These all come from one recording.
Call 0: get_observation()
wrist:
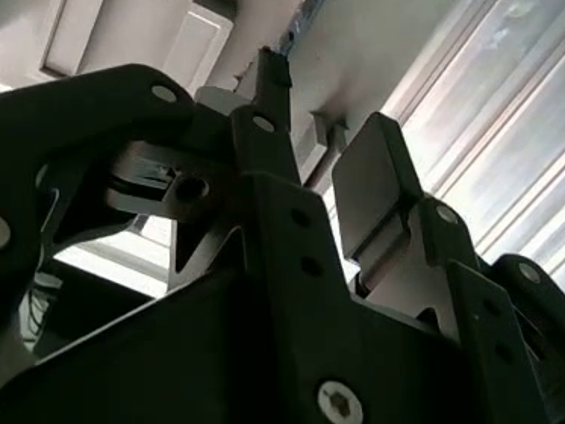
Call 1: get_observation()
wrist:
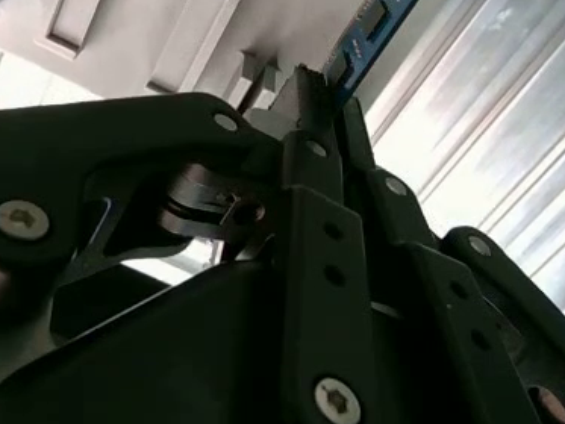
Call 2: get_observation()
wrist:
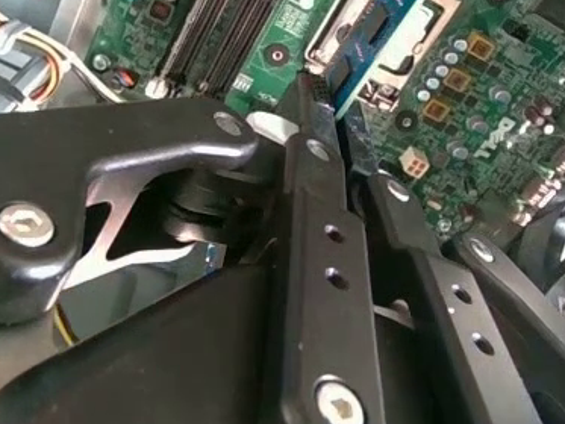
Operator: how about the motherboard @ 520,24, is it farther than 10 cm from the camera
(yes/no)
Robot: Yes.
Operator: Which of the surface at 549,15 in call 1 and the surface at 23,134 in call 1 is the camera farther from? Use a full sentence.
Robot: Comparing the surface at 23,134 in call 1 and the surface at 549,15 in call 1, the more distant object is the surface at 549,15 in call 1.
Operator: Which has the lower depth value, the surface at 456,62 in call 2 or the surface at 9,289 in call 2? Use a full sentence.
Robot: Between the surface at 456,62 in call 2 and the surface at 9,289 in call 2, the lens is nearest to the surface at 9,289 in call 2.
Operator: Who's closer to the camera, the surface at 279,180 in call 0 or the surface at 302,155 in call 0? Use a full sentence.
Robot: The surface at 279,180 in call 0 and the surface at 302,155 in call 0 differ in depth, and the closer of them is the surface at 279,180 in call 0.
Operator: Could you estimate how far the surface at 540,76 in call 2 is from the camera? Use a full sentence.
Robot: Relative to the camera, the surface at 540,76 in call 2 sits at a depth of 29.1 cm.
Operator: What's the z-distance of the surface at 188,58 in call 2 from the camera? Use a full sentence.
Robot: The depth of the surface at 188,58 in call 2 is 27.7 cm.
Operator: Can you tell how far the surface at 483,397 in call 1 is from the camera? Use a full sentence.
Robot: The surface at 483,397 in call 1 lies at roughly 7.8 cm from the camera.
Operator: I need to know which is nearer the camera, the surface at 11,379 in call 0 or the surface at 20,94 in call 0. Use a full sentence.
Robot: The nearer to the camera, of the surface at 11,379 in call 0 and the surface at 20,94 in call 0, is the surface at 11,379 in call 0.
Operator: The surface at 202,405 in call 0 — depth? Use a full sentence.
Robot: Along the camera's viewing axis, the surface at 202,405 in call 0 is 6.8 cm out.
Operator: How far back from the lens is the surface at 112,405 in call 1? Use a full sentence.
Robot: The surface at 112,405 in call 1 appears at a camera distance of 6.4 cm.
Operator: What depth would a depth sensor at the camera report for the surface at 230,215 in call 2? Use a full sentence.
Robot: The distance between the lens and the surface at 230,215 in call 2 is 11.6 cm.
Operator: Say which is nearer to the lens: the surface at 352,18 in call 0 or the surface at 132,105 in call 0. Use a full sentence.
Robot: Comparing the surface at 352,18 in call 0 and the surface at 132,105 in call 0, the smaller distance from the camera belongs to the surface at 132,105 in call 0.
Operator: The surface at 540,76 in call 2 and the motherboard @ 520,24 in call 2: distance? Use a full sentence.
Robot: Taking depth into account, the surface at 540,76 in call 2 and the motherboard @ 520,24 in call 2 are 3.3 cm apart.
